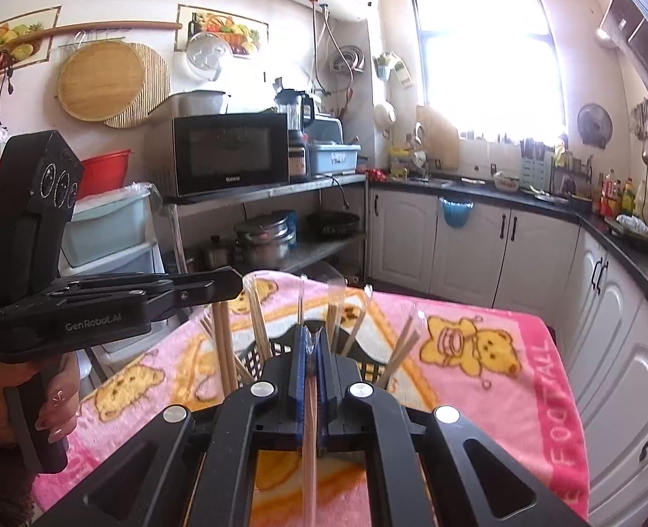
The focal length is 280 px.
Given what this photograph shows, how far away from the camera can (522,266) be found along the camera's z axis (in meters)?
1.20

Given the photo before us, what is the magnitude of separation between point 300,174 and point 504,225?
1045 millimetres

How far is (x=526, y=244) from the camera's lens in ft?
3.79

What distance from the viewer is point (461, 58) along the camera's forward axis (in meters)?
1.48

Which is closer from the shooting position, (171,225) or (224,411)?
(224,411)

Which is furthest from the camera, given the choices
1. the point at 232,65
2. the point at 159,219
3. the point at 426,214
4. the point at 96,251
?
the point at 426,214

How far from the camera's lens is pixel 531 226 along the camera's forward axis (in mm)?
1115

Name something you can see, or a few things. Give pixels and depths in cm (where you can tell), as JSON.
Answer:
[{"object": "microwave", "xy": [231, 153], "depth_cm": 81.9}, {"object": "blanket-covered table", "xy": [508, 376], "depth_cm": 38.1}, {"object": "basket", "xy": [254, 359]}]

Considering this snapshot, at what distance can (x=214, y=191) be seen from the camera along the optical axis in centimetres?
82.5

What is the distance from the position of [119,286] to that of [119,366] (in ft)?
2.82

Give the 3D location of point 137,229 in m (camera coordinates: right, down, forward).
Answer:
(-0.554, -0.103, 0.697)

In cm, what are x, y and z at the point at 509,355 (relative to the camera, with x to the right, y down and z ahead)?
(36.0, 17.5, 43.0)

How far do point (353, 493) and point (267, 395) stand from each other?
281 mm

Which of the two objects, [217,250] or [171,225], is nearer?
[171,225]

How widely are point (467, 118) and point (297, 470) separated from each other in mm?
2162

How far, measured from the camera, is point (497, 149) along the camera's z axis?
60.19 inches

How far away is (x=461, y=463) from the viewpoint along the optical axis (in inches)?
1.86

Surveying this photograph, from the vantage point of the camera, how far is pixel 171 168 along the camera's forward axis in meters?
0.75
